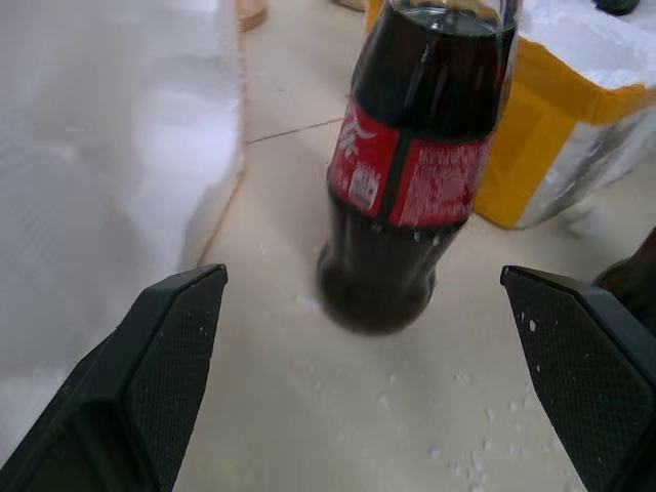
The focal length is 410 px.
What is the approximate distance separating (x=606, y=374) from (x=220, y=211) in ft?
0.690

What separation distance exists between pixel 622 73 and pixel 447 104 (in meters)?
0.129

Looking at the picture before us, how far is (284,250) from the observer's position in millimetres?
229

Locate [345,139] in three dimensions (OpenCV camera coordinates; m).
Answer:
(0.006, -0.038, 0.140)

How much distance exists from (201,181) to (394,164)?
11.8cm

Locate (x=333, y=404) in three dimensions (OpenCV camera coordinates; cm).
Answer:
(0.3, 6.8, 17.5)

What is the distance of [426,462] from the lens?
16.2 centimetres

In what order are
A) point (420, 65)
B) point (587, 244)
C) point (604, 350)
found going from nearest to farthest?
1. point (604, 350)
2. point (420, 65)
3. point (587, 244)

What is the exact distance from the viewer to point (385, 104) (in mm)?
123

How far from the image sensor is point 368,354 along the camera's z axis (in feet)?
0.632

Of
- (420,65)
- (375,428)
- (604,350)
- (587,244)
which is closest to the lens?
(604,350)

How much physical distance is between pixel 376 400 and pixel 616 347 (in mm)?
128

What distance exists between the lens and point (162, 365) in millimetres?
66

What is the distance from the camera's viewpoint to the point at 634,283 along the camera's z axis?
18.2 centimetres

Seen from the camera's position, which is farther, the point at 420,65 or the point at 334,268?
the point at 334,268

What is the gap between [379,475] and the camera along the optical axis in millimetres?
158

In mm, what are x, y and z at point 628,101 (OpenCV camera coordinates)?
(140, -68, 186)

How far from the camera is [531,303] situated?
90 mm

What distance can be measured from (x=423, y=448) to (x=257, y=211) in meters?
0.157

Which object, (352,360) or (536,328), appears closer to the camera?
(536,328)

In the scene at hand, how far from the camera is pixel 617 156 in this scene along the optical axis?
0.257 meters

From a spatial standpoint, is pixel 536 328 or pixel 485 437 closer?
pixel 536 328

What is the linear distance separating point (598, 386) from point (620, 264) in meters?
0.164
